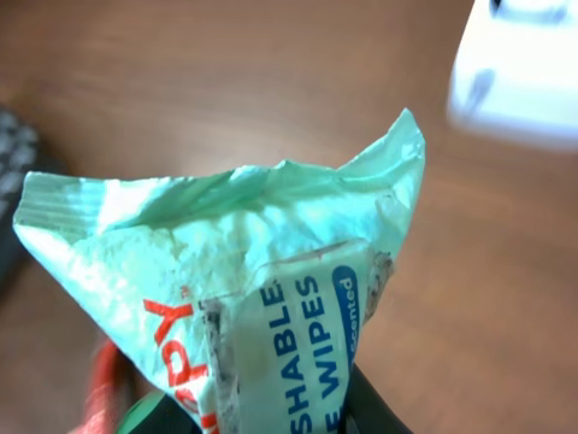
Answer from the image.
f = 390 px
How far away from the viewer does the spot at column 531, row 148 sit, in millimetres? Just the number. Answer: 258
What depth does the camera see the spot at column 410, row 334 at, in millimetres? Just the number. Answer: 244
What's the as-the-crow-flies distance from the spot at column 410, row 334 to the spot at column 5, row 267, in millimetres? Just the number. Answer: 390
From this vantage point, how far off is the spot at column 487, row 177, in millimetres? Just the number. Answer: 262
From the camera's point of view, is the spot at column 253, row 332 more than 29 mm away? Answer: yes
Compared to the spot at column 420, row 234, how much farther from the lens is the spot at column 241, row 18, in millimetres? Just the number. Answer: 130
